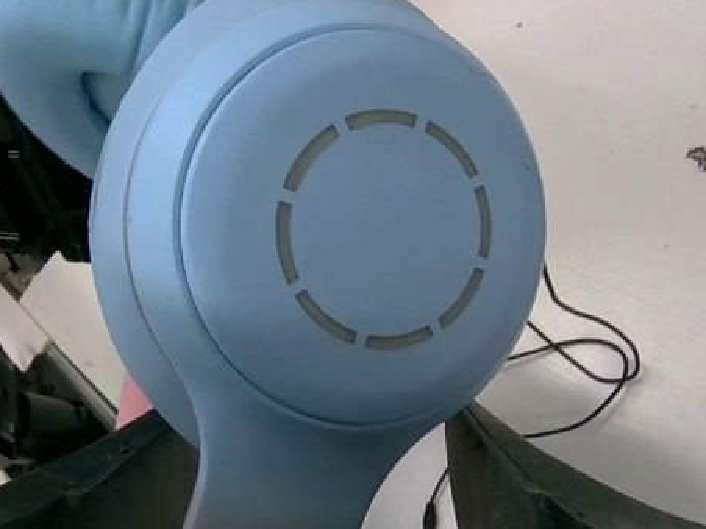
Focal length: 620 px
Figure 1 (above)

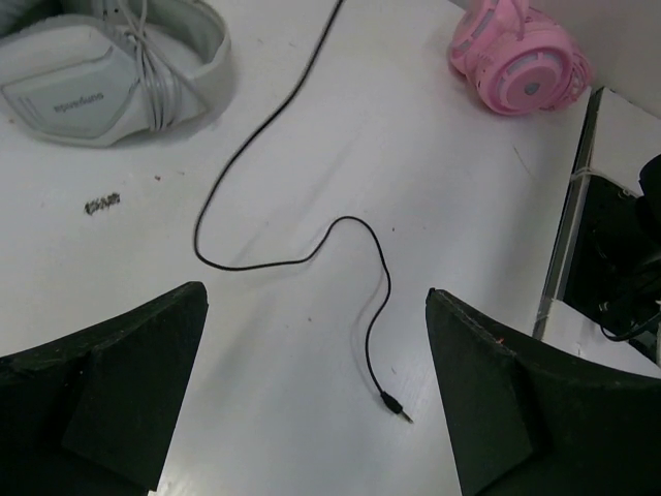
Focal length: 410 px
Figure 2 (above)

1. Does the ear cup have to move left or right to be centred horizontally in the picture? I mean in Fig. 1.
Right.
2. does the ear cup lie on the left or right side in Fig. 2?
Right.
